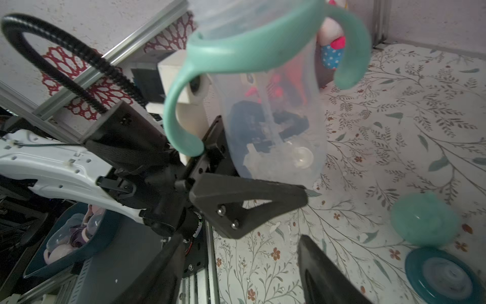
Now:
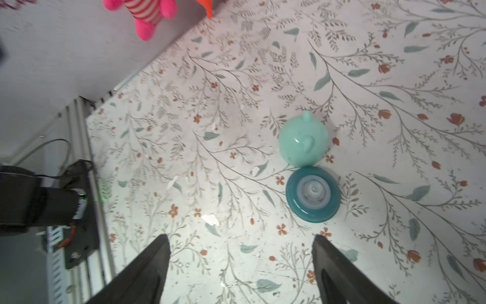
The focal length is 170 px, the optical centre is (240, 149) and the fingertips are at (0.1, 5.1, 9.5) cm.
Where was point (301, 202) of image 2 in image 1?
[431, 285]
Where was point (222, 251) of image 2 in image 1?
out of view
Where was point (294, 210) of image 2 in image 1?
[419, 292]
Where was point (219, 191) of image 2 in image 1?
[323, 247]
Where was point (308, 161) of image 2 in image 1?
[434, 242]
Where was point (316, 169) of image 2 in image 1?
[444, 254]
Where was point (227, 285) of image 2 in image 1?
out of view
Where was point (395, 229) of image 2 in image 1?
out of view
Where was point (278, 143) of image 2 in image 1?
[389, 215]
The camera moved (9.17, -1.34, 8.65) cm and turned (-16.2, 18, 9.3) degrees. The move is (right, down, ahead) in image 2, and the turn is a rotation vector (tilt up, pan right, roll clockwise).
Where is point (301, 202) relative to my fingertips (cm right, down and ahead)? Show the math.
In image 1: (431, 285)
Lens distortion: small
With the camera's turn undone = (431, 285) rotated by (16.2, -18, -9.3) degrees = (335, 182)
Shift in x = 335 − 301 = 34 px
Pixels from centre = 335 − 240 = 95 px
Depth = (focal length × move right − pixels from centre × move ahead) ÷ shift = (170 × 9.17 − 95 × 8.65) ÷ 34 = (1558.9 − 821.75) ÷ 34 = 737.15 ÷ 34 = 21.7 cm
Right of the camera ≈ 7.8 cm
Down from the camera ≈ 6.3 cm
Offset = (right, down, depth) − fingertips = (7.8, 6.3, 21.7) − (0.1, 5.1, 9.5) = (7.7, 1.2, 12.2) cm
Between the fingers? no
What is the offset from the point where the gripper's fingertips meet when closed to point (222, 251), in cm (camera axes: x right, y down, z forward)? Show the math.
In image 1: out of view, so can't triangulate
Depth by eye ≈ 24.4 cm
Right of the camera ≈ -2.6 cm
Down from the camera ≈ 13.7 cm
Offset = (right, down, depth) − fingertips = (-2.6, 13.7, 24.4) − (0.1, 5.1, 9.5) = (-2.7, 8.6, 14.9) cm
Between the fingers? no
